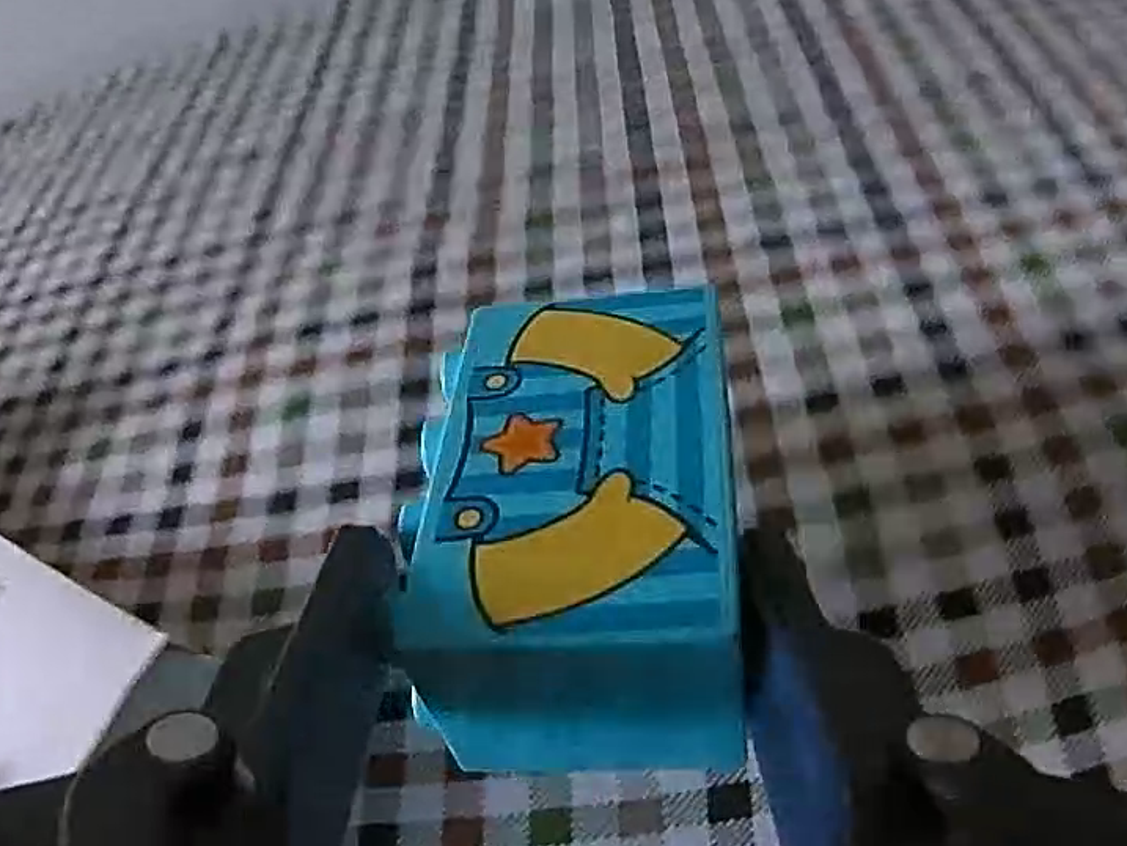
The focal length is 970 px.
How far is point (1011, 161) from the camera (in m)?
0.212
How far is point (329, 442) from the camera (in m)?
0.195
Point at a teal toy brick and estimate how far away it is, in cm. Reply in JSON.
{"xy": [563, 621], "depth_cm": 9.7}
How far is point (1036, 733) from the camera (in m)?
0.117
